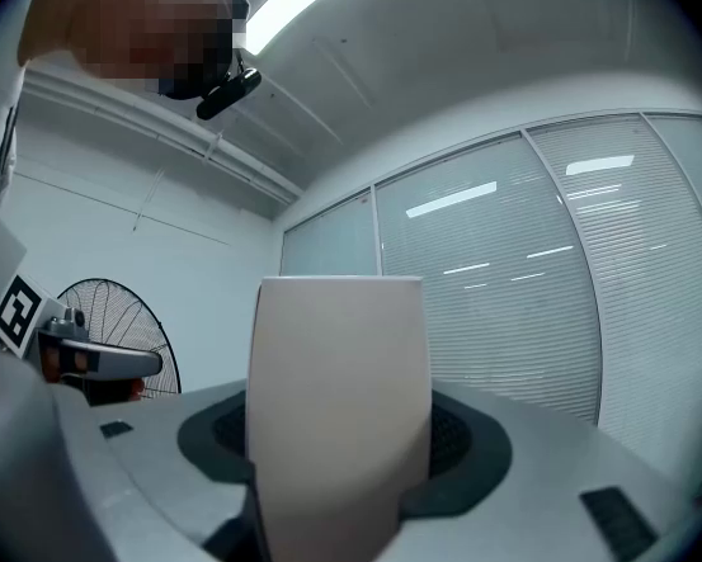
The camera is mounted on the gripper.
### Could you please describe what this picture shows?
A plain, pale box-like object stands upright between the dark pads of a grey gripper, in a white room with glass panels and blinds, a black fan, and a partly visible person with a blurred face.

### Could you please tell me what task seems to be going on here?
The gripper seems to be holding or handling a pale, box-like object.

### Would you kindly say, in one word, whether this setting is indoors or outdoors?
Indoors

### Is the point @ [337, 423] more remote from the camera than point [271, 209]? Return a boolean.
False

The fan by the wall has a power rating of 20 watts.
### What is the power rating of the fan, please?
The fan's power rating is 20 watts.

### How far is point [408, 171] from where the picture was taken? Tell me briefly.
Roughly 1.22 m from the viewpoint.

